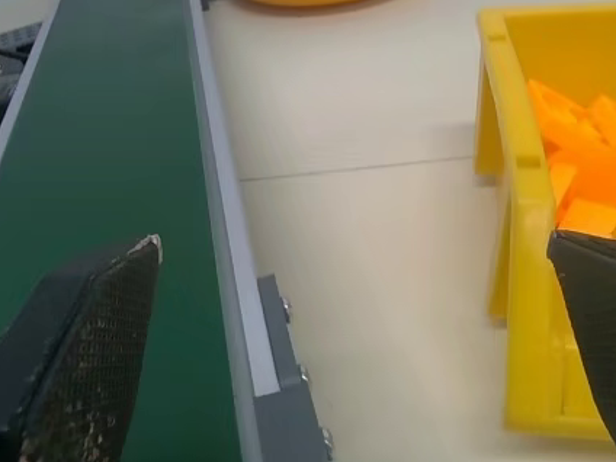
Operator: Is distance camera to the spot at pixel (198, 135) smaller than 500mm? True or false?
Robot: True.
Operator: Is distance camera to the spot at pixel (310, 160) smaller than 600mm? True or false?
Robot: True.
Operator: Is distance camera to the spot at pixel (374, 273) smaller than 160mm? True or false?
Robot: False.
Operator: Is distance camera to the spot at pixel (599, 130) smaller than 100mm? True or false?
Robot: False.
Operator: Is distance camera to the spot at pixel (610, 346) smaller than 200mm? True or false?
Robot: True.
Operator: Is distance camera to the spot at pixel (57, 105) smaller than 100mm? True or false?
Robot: False.
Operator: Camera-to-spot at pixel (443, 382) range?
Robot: Approx. 208mm.
